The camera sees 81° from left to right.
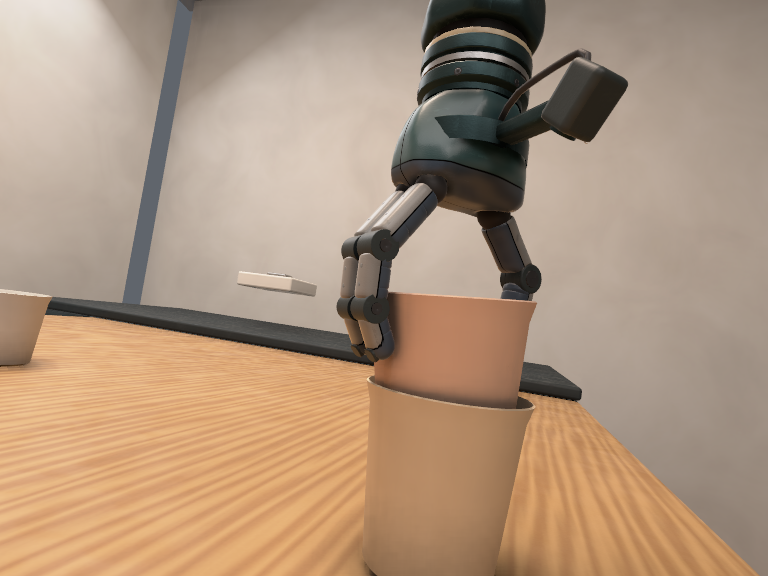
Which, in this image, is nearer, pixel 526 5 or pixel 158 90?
pixel 526 5

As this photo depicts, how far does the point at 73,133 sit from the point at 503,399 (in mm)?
2443

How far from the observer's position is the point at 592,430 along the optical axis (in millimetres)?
671

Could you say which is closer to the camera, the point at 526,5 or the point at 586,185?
the point at 526,5

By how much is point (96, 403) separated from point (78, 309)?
1209mm

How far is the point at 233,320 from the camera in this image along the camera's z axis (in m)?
1.828

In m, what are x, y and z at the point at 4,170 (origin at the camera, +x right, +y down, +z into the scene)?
(-1.500, -0.464, 1.773)

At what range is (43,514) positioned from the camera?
22.3 cm

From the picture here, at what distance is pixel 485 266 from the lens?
2.005m

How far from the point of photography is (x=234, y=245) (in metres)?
2.368

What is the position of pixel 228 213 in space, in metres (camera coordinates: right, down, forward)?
(-0.832, -0.398, 2.400)

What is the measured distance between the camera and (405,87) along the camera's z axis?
220.1 cm

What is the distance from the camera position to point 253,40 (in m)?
2.475

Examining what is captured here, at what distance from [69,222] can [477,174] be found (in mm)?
2371

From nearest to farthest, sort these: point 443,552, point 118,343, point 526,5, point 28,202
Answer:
point 443,552 → point 526,5 → point 118,343 → point 28,202

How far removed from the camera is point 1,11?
1.701m

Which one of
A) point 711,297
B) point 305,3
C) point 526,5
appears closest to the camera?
point 526,5

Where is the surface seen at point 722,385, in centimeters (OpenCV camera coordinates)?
(129.4, 37.3, 171.6)

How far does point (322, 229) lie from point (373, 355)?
6.842 ft

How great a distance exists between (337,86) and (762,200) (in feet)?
6.327

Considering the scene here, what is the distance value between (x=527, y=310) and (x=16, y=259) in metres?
2.289

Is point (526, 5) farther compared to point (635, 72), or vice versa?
point (635, 72)

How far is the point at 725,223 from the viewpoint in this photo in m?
1.771
